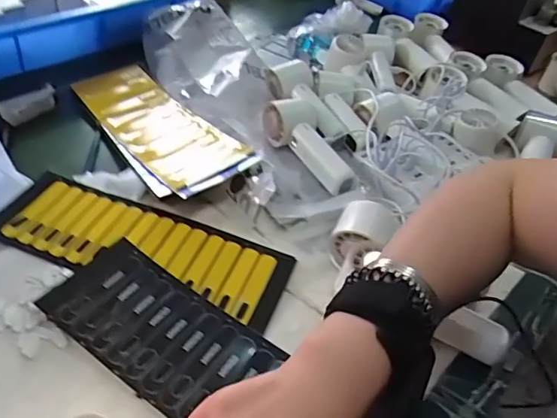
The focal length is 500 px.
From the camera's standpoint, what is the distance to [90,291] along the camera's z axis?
0.450 m

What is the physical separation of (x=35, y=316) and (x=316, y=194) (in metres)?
0.331

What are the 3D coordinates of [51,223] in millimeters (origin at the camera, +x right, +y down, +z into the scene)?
(-245, 16, 532)

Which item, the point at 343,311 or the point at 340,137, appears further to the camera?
the point at 340,137

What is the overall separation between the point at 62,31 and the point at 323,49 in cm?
42.8

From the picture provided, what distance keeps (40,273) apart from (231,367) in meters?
0.207

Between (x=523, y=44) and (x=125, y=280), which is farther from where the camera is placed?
(x=523, y=44)

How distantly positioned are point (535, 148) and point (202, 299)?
53.0cm

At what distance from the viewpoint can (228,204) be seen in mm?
575

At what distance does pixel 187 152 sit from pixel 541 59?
77.5 cm

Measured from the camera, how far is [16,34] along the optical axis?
2.377 feet

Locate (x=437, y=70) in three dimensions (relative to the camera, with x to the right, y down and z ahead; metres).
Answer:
(0.247, -0.216, 0.792)

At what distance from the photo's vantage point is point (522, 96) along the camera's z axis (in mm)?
836

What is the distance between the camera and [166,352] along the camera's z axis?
0.425 metres

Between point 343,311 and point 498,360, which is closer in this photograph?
point 343,311

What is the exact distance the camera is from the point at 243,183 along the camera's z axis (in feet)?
1.879

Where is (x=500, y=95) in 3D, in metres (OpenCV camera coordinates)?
(0.353, -0.181, 0.811)

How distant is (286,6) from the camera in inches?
48.45

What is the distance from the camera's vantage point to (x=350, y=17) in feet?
3.003

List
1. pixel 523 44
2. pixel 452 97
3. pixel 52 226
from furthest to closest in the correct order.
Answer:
1. pixel 523 44
2. pixel 452 97
3. pixel 52 226

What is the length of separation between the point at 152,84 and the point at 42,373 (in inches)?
18.38

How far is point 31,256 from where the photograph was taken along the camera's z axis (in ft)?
1.589

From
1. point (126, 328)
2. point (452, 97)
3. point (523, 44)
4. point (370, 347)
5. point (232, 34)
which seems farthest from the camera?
point (523, 44)
